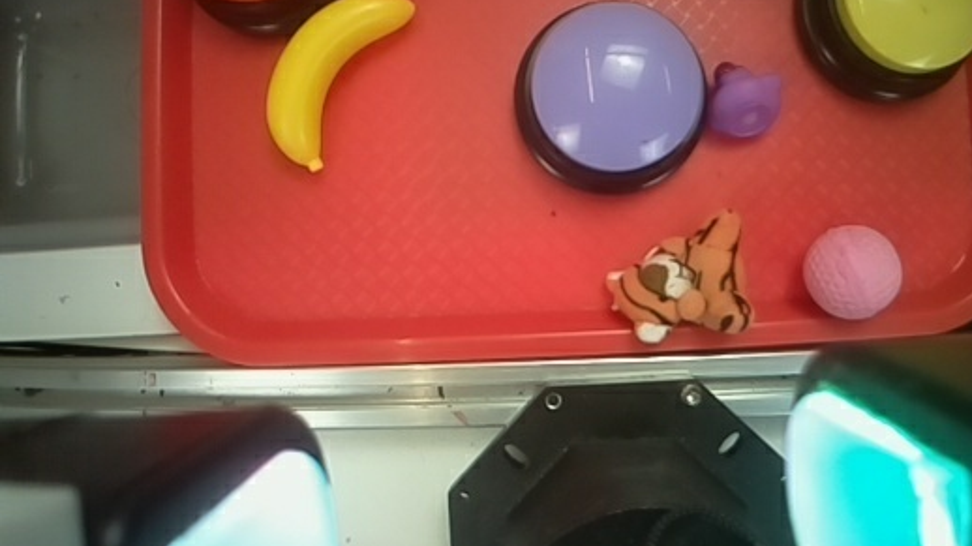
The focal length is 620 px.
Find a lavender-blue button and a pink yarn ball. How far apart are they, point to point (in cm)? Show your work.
Lavender-blue button: at (608, 91), depth ≈ 28.2 cm
Pink yarn ball: at (852, 273), depth ≈ 28.4 cm
Offset in the image plane ≈ 14.1 cm
Depth offset = 28.4 - 28.2 = 0.2 cm
Distance = √(offset in the image plane² + depth offset²) = √(14.1² + 0.2²) = 14.1 cm
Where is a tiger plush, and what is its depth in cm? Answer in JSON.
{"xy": [683, 280], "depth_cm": 28.8}
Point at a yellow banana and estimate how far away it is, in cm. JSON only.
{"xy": [331, 68], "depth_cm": 30.5}
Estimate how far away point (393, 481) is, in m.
0.308
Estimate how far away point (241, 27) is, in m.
0.308
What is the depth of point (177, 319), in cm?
29.9
